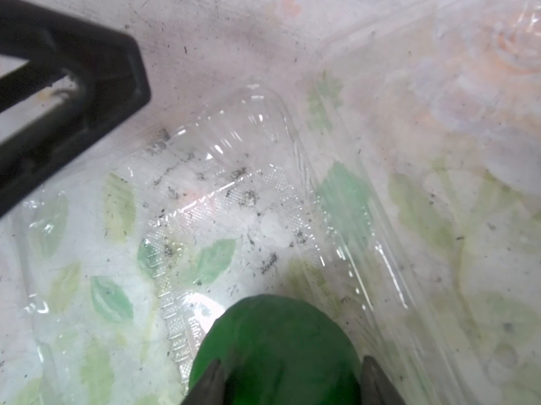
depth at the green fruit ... 9 centimeters
